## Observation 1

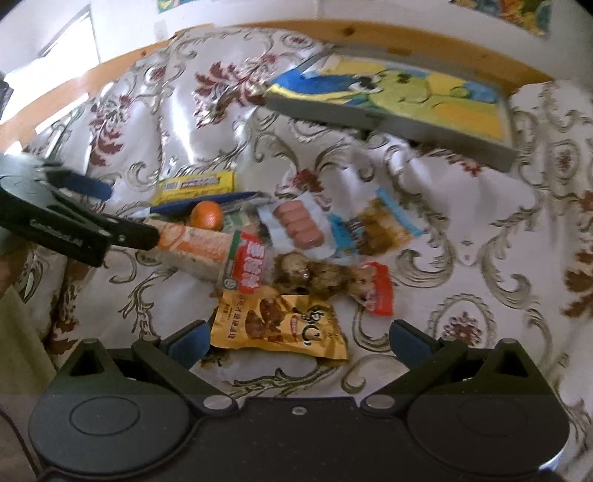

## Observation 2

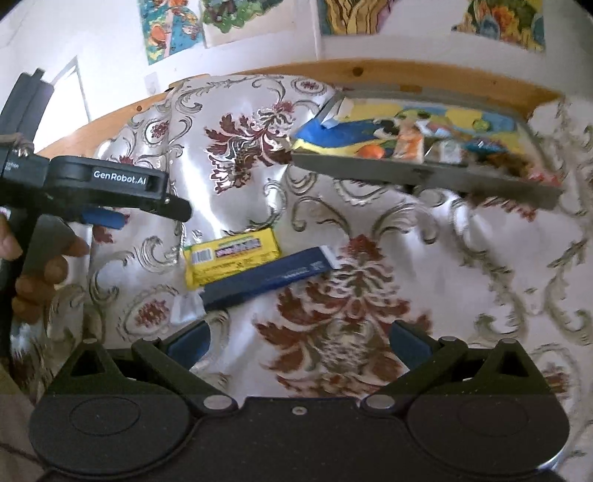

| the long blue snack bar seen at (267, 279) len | 0.14 metres |
